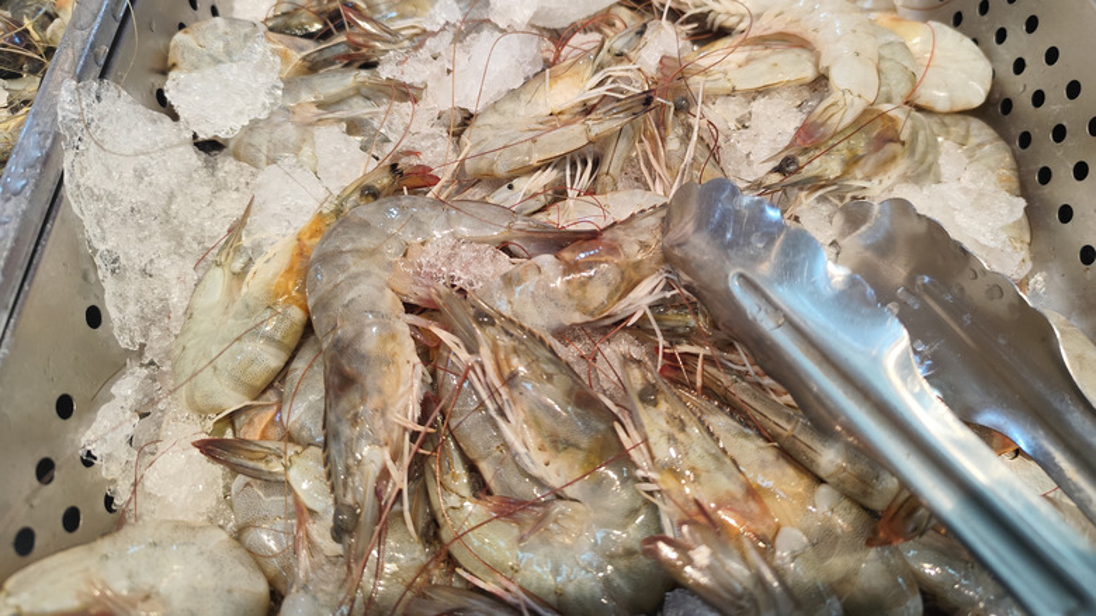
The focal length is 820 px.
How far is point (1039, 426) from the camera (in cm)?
19.8
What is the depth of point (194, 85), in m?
0.27
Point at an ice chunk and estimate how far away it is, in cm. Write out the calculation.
Location: (145, 206)
Opposite edges: (108, 82), (165, 363)
Size in the image = √((165 - 108)² + (363 - 82)²) = 287 px
True size ≈ 8.7 cm
Depth = focal length × true size / size in the image = 820 × 8.7 / 287 = 24.9 cm
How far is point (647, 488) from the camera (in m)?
0.20
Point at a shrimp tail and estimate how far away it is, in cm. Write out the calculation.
Location: (248, 456)
Opposite edges: (191, 443), (284, 464)
Size in the image = √((284 - 191)² + (464 - 443)²) = 95 px
True size ≈ 2.6 cm
Depth = focal length × true size / size in the image = 820 × 2.6 / 95 = 22.4 cm
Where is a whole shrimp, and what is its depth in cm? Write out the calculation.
Location: (381, 345)
Opposite edges: (350, 575), (420, 199)
Size in the image = √((420 - 350)² + (575 - 199)²) = 382 px
True size ≈ 10.5 cm
Depth = focal length × true size / size in the image = 820 × 10.5 / 382 = 22.5 cm
